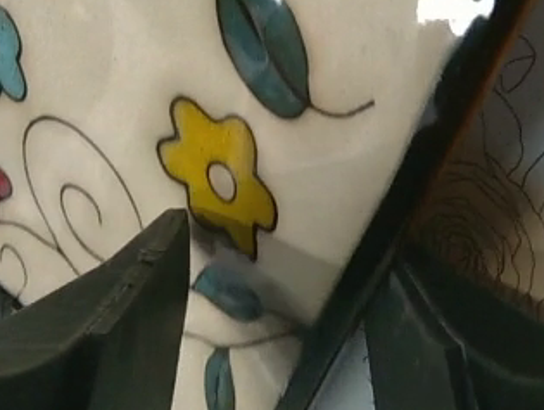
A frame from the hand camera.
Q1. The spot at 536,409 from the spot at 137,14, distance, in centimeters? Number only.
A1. 10.3

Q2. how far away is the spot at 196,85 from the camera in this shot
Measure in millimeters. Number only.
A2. 127

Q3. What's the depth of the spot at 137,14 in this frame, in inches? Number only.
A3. 5.0

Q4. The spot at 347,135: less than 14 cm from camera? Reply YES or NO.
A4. YES

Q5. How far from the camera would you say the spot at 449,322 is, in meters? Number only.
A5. 0.086

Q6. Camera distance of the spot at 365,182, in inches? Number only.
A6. 4.5

